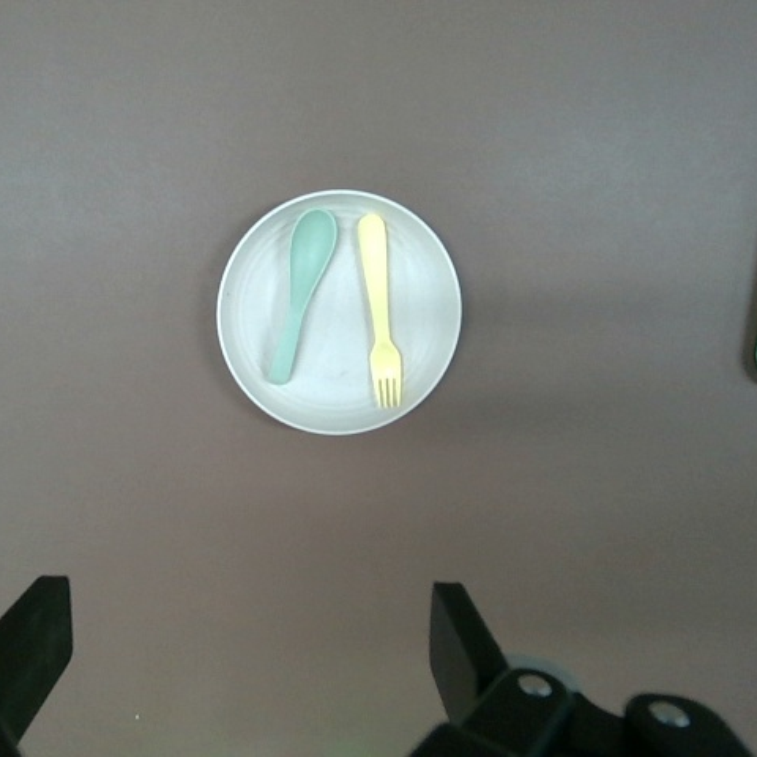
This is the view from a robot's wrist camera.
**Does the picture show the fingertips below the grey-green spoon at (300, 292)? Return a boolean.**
True

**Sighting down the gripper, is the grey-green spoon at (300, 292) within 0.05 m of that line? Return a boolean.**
False

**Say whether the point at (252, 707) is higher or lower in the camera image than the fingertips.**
Lower

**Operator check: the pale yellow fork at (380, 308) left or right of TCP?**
right

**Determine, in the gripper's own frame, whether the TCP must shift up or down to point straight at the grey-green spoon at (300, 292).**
up

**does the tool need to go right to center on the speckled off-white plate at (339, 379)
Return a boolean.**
True

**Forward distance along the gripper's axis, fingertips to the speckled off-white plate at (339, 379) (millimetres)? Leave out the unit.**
370

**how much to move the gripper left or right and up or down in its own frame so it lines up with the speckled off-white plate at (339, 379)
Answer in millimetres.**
52 right / 35 up

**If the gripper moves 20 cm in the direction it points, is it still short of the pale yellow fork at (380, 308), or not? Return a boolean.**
True

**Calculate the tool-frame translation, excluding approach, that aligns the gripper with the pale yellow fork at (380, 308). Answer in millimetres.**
85 right / 96 up

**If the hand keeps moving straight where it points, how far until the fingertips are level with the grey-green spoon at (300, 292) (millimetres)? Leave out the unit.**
350

